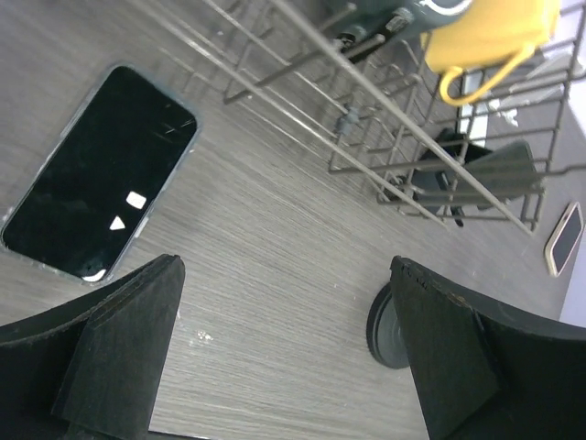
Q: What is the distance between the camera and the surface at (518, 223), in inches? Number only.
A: 10.3
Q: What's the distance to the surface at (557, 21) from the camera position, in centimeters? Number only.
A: 31.5
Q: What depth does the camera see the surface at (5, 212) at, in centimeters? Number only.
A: 22.6
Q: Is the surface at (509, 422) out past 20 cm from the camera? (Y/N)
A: N
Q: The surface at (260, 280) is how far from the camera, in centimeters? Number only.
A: 33.5
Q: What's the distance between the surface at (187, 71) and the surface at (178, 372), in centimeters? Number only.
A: 24.5
